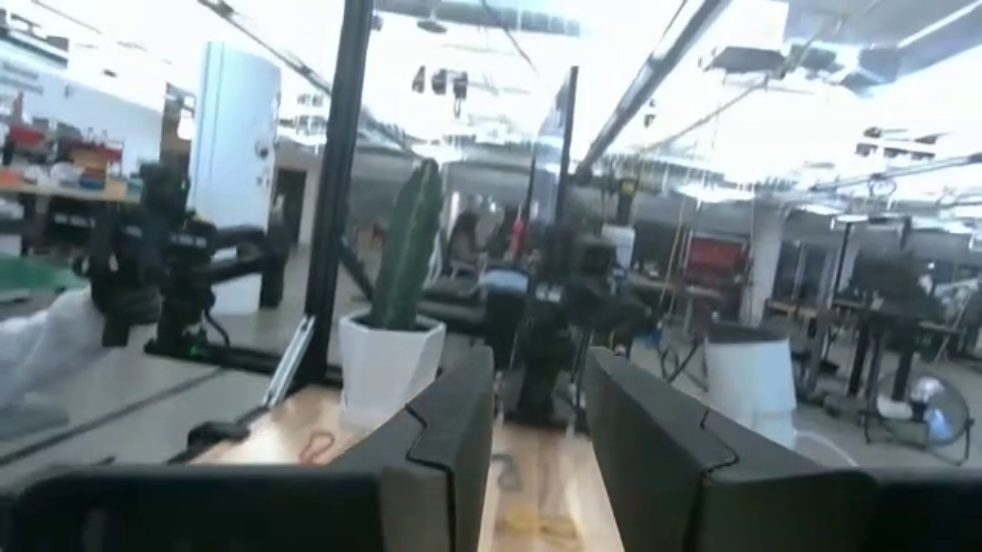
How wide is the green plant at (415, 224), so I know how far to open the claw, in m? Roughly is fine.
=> 0.06 metres
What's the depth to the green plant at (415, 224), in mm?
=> 654 millimetres
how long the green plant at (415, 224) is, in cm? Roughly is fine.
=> 23 centimetres
